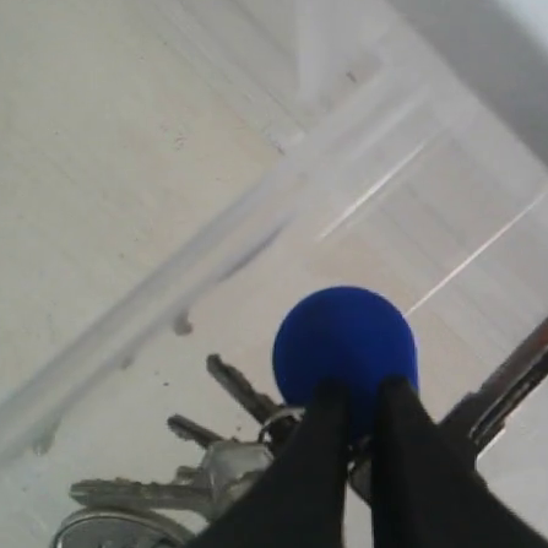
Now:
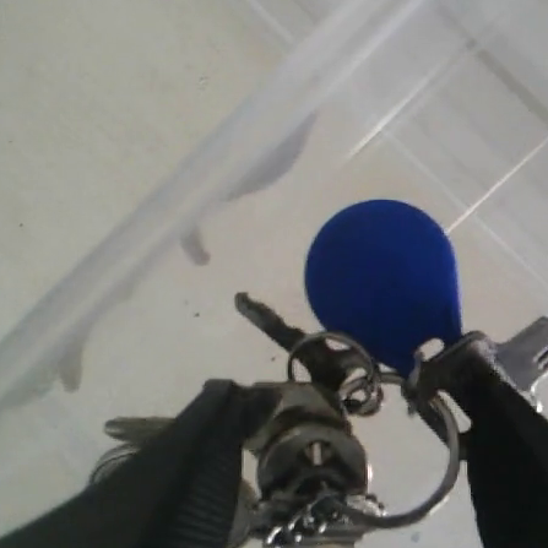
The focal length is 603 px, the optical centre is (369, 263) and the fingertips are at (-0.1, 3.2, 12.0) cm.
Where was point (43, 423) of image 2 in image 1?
[12, 486]
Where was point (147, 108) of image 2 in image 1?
[123, 166]
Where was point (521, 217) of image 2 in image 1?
[476, 301]
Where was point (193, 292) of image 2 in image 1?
[172, 360]
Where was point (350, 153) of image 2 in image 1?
[320, 236]
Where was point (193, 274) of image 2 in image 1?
[174, 343]
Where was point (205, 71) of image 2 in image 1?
[181, 132]
